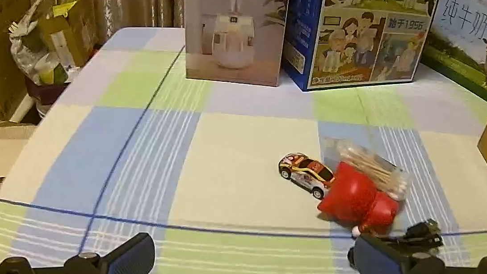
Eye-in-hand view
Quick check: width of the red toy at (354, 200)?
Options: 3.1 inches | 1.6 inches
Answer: 1.6 inches
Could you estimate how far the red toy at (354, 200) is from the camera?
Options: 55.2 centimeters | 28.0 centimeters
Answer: 28.0 centimeters
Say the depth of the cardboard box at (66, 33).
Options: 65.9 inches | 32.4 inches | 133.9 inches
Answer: 32.4 inches
